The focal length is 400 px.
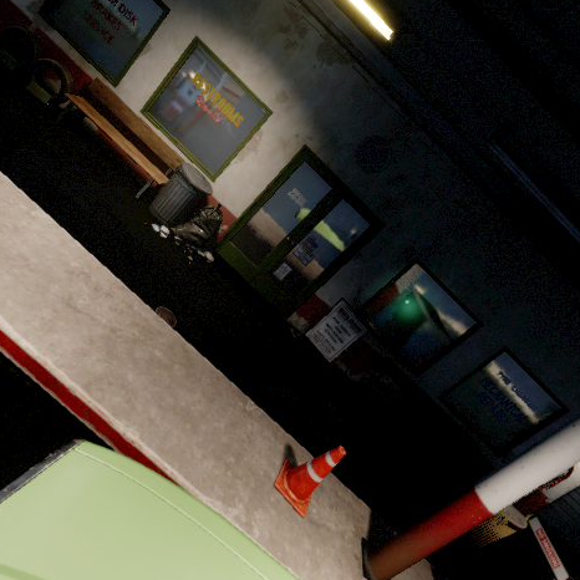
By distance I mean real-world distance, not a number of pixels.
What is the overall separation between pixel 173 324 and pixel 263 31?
480cm

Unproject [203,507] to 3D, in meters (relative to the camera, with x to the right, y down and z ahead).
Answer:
(-0.49, 1.21, 2.32)

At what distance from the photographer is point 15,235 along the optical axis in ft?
12.4

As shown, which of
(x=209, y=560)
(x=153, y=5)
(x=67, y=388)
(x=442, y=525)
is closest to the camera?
(x=209, y=560)

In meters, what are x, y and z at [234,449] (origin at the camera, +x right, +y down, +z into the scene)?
(-0.53, 1.53, 3.95)

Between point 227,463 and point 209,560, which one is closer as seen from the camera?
point 209,560

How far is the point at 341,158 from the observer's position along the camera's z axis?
6574 mm

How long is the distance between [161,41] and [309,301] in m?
5.11

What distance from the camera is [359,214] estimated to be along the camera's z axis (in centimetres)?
692

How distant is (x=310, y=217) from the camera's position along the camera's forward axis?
23.1 ft

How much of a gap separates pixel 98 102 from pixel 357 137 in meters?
4.56

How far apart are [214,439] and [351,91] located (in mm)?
5464

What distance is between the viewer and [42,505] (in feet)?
6.02

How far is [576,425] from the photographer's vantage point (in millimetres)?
3442

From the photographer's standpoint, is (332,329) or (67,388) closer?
(67,388)

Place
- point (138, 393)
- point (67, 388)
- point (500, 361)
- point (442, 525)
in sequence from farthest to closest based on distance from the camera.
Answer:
point (500, 361), point (442, 525), point (138, 393), point (67, 388)

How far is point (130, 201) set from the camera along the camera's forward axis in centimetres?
639

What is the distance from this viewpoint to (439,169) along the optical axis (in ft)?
21.1

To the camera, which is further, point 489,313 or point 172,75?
point 489,313

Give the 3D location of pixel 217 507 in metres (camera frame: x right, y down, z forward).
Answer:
(-0.59, 1.76, 3.36)

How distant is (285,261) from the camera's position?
290 inches

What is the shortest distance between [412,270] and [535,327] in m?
2.36

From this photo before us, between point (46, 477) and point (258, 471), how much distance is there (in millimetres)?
2362
